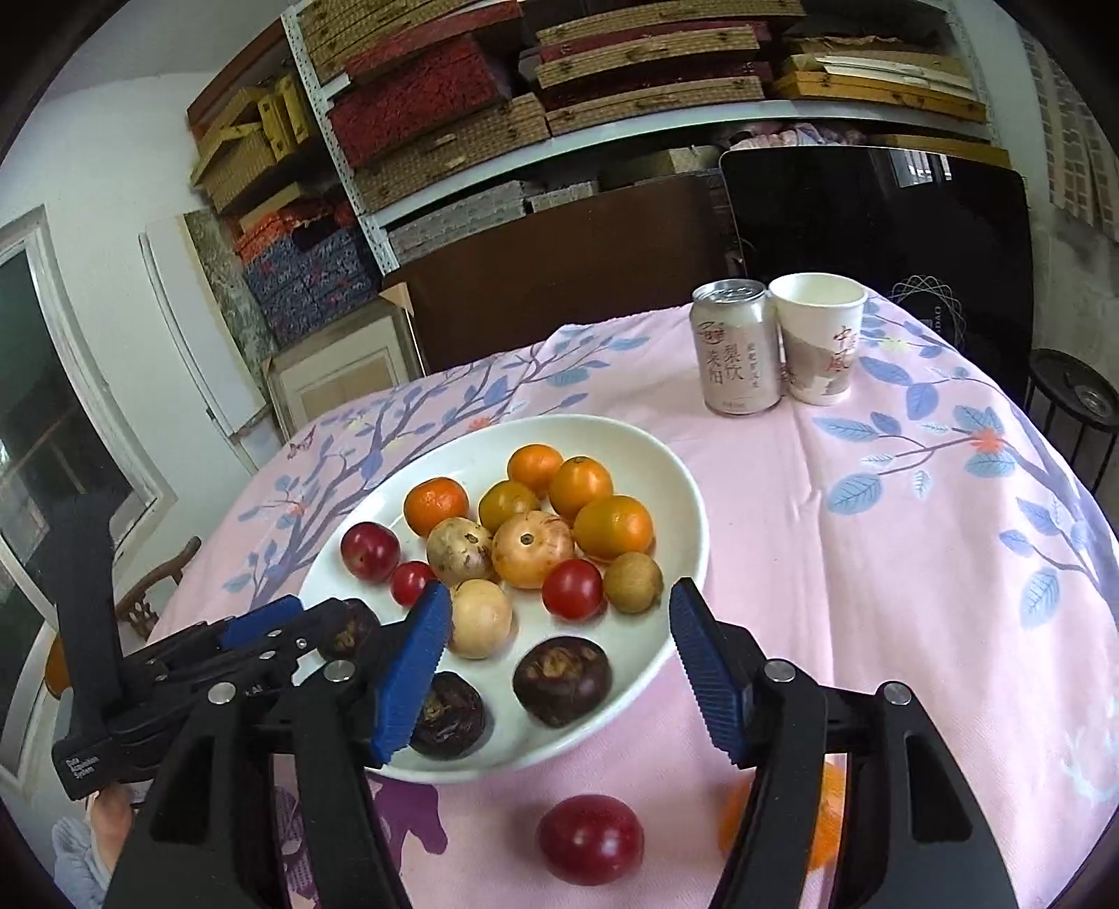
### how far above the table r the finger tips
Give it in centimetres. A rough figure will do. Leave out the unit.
8

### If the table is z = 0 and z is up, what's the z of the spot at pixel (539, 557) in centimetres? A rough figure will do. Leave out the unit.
3

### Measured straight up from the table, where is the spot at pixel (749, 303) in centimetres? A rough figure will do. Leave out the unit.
8

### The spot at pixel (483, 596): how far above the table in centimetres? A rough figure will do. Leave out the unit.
4

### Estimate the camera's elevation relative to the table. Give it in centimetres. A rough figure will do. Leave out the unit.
19

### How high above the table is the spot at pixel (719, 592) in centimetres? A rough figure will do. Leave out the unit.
0

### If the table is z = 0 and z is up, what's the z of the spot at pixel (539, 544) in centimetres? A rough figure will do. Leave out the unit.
3

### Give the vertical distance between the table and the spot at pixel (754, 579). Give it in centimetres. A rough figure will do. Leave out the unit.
0

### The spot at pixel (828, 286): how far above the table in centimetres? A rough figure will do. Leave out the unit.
8

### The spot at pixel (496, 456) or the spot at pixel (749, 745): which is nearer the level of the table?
spot at pixel (496, 456)

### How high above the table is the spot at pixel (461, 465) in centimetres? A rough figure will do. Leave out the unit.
2

